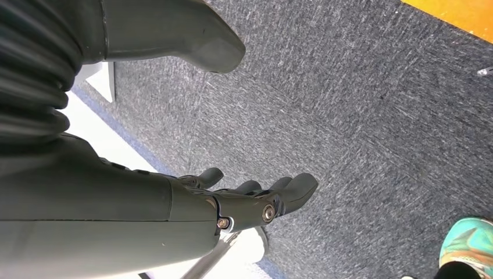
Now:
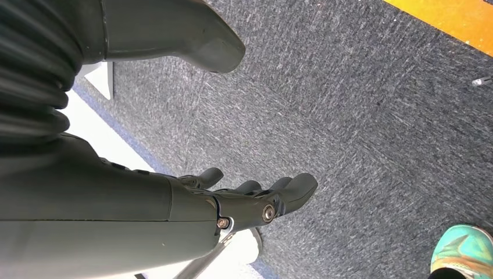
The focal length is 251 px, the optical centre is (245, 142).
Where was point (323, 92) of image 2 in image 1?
[325, 87]
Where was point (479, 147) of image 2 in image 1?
[486, 139]
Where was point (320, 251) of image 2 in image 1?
[326, 249]
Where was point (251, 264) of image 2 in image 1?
[257, 263]
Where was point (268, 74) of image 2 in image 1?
[270, 72]
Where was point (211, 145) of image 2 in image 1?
[214, 144]
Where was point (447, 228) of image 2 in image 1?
[455, 221]
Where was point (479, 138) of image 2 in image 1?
[486, 129]
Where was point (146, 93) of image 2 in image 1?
[147, 95]
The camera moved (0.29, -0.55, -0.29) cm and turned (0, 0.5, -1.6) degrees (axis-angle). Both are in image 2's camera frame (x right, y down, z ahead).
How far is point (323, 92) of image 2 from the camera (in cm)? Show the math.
In image 1: (325, 87)
Lens distortion: small
With the camera's turn undone = (325, 87) rotated by (0, -0.5, 1.6) degrees = (324, 89)
Parallax in y = 89 - 92 = -3 px, too small to triangulate
Estimated depth ≈ 69.2 cm
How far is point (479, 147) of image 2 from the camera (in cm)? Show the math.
In image 1: (486, 139)
Lens distortion: small
With the camera's turn undone = (486, 139) rotated by (0, -0.5, 1.6) degrees = (482, 146)
Parallax in x = 482 - 479 = 3 px, too small to triangulate
Estimated depth ≈ 55.0 cm
